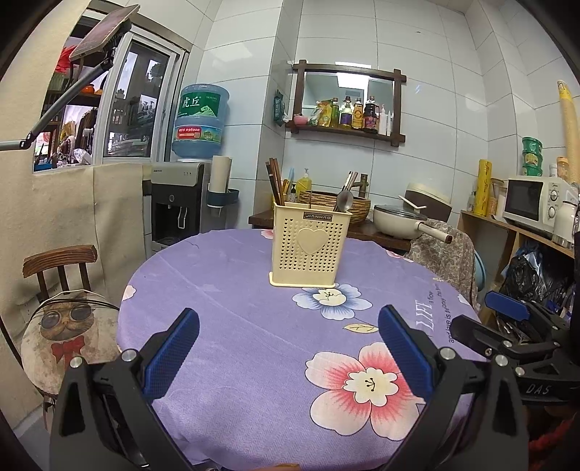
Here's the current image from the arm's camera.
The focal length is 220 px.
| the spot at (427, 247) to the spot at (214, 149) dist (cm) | 114.8 |
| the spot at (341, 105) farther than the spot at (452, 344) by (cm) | 94.0 |
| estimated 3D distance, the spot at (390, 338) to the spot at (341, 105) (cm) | 148.2 |
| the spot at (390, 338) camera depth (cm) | 9.4 |
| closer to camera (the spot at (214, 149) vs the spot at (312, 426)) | spot at (312, 426) |
